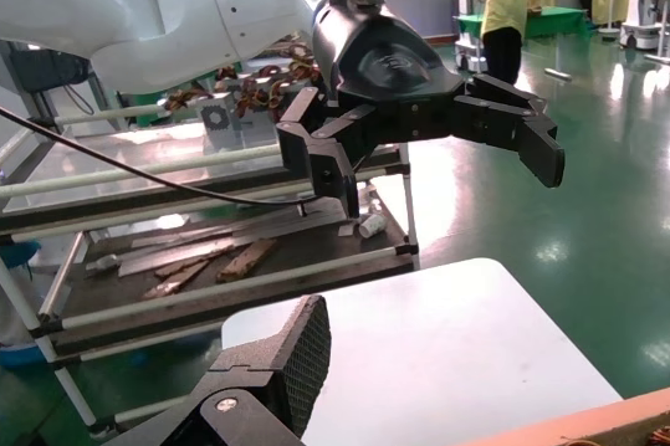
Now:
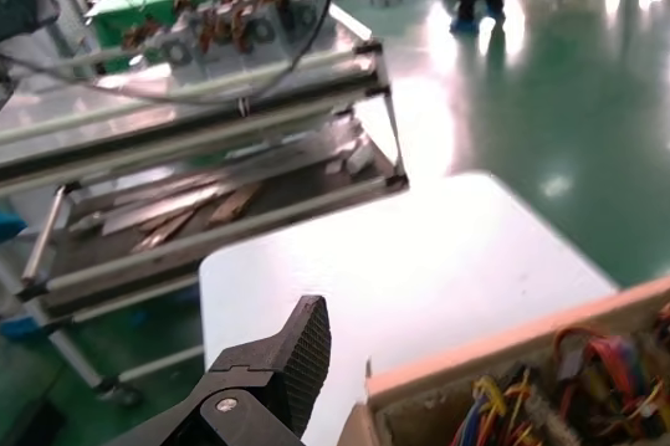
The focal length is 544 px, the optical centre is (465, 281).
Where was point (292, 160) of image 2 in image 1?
[307, 220]
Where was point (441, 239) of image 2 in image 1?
[451, 320]
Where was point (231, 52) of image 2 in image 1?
[265, 119]
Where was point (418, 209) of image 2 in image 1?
[430, 288]
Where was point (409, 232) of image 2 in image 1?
[421, 311]
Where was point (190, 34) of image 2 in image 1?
[231, 101]
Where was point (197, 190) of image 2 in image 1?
[212, 240]
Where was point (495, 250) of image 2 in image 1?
[500, 335]
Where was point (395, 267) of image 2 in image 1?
[407, 344]
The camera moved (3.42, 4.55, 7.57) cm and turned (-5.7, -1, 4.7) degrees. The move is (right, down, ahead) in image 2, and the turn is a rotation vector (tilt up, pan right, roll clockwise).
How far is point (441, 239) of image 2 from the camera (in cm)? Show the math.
Same point in image 1: (451, 320)
Lens distortion: small
Without the rotation = (451, 320) rotated by (5.7, 1, -4.7) degrees = (462, 266)
Shift in y = 266 - 239 = 27 px
Pixels from centre = 266 - 281 = -15 px
Depth = (focal length × move down - pixels from centre × move ahead) / shift = (544 × 4.55 - (-15) × 7.57) / 27 = (2475.2 - (-113.55)) / 27 = 2588.75 / 27 = 95.9 cm
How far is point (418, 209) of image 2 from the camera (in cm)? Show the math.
Same point in image 1: (430, 288)
Lens distortion: small
Without the rotation = (430, 288) rotated by (5.7, 1, -4.7) degrees = (438, 236)
Shift in y = 236 - 209 = 27 px
Pixels from centre = 236 - 281 = -45 px
Depth = (focal length × move down - pixels from centre × move ahead) / shift = (544 × 4.55 - (-45) × 7.57) / 27 = (2475.2 - (-340.65)) / 27 = 2815.85 / 27 = 104.3 cm
